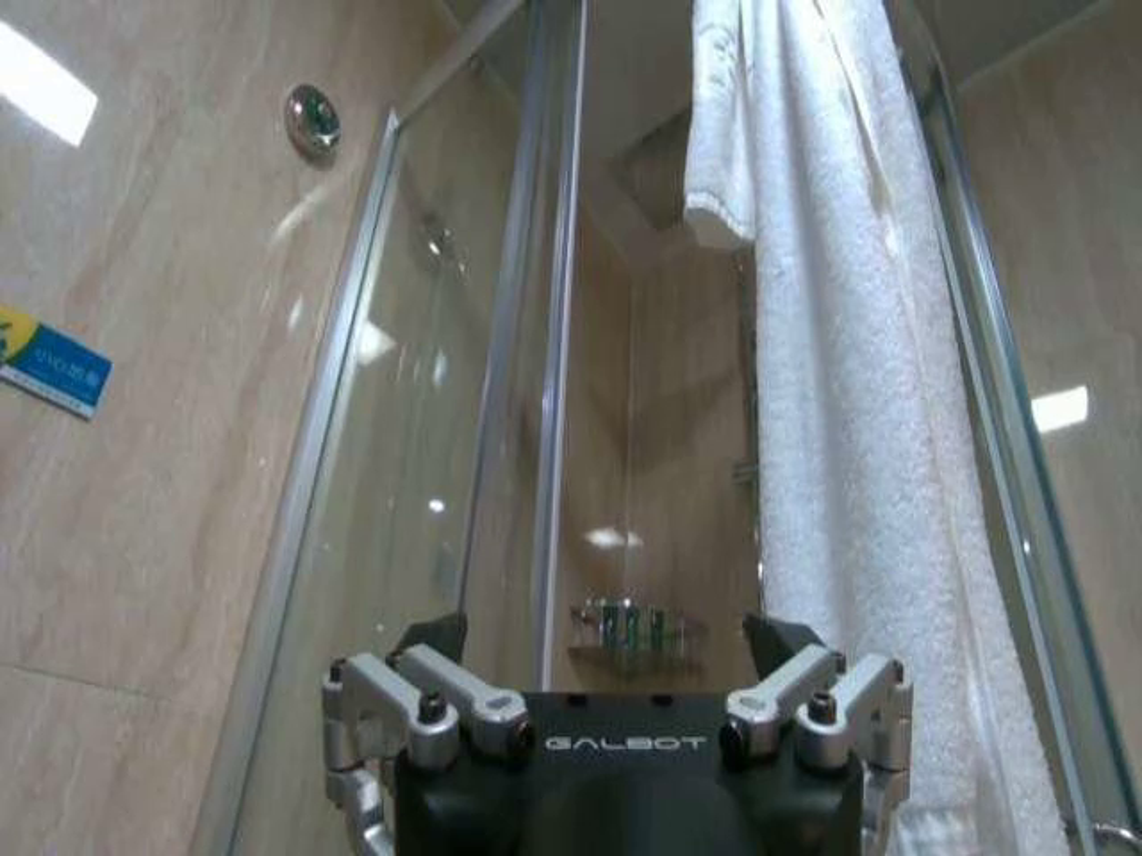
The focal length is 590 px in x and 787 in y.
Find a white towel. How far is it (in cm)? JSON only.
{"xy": [807, 168], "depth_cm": 47.3}
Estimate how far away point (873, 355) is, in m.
0.375
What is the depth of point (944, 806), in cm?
28.9
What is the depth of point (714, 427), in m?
1.456
